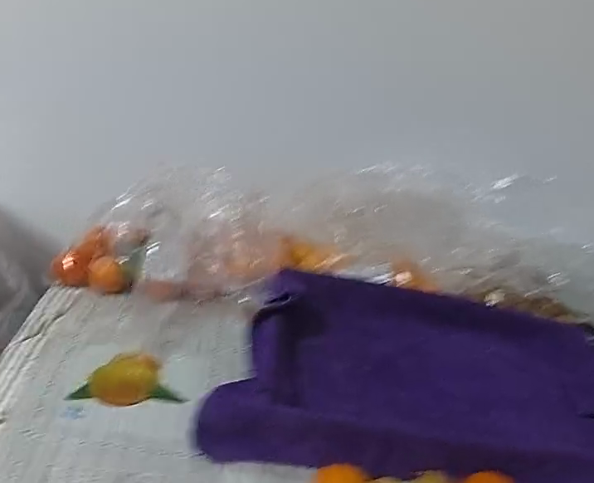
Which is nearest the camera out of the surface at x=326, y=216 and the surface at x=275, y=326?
surface at x=275, y=326
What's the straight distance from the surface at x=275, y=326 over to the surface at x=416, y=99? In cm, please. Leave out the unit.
32.2
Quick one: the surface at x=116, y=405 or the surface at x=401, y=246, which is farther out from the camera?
surface at x=401, y=246
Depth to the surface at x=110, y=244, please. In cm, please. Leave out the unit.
47.8
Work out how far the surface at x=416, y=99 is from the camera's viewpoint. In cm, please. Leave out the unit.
55.8
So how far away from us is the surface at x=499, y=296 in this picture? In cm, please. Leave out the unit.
52.1
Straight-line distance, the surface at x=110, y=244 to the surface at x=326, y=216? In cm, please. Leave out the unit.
21.8
